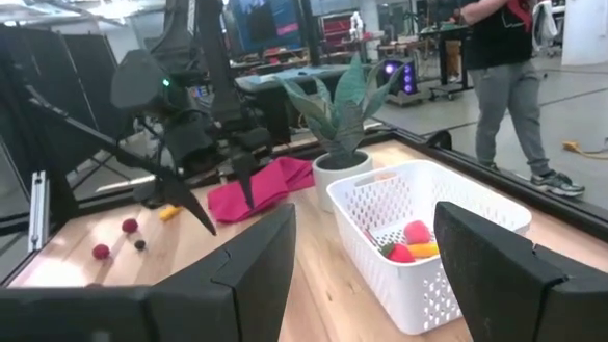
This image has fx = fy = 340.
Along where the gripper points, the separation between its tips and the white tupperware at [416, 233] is 25.9 cm.
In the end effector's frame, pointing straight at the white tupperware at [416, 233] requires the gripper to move down.
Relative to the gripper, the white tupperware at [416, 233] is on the right.
